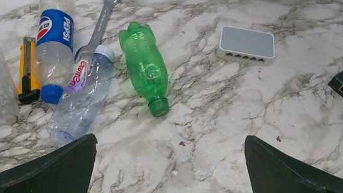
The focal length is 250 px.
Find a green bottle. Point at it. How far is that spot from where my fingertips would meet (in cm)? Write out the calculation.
Where the fingertips would meet: pixel (170, 141), depth ≈ 14.9 cm
Green bottle: pixel (143, 67), depth ≈ 38.7 cm
Ahead = object depth - fingertip depth = 38.7 - 14.9 = 23.8 cm
Right of the fingertips ≈ -5.3 cm
Down from the fingertips ≈ -8.4 cm
Total distance = √(ahead² + right² + down²) = √(23.8² + (-5.3)² + (-8.4)²) = 25.8 cm
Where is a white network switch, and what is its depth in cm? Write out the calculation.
Location: (246, 42)
Opposite edges: (219, 41), (274, 48)
Size in pixels = √((274 - 219)² + (48 - 41)²) = 55 px
Real size ≈ 10.4 cm
Distance from the camera = focal length × real size / size in pixels = 250 × 10.4 / 55 = 47.3 cm
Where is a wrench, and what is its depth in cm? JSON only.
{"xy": [100, 22], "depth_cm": 50.3}
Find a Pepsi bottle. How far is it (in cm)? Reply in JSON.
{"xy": [55, 39], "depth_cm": 40.2}
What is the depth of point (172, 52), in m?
0.47
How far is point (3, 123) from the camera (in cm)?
37.7
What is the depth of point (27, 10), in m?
0.51
